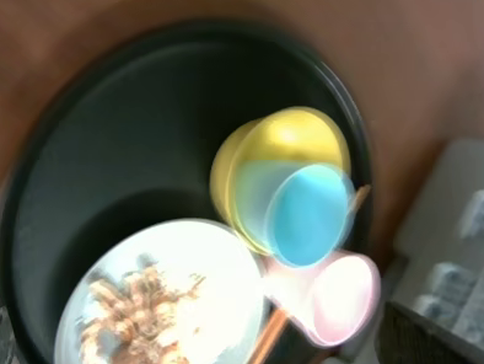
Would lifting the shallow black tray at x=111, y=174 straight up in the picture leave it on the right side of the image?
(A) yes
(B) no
(B) no
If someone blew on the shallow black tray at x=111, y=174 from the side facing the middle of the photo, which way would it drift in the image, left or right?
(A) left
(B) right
(A) left
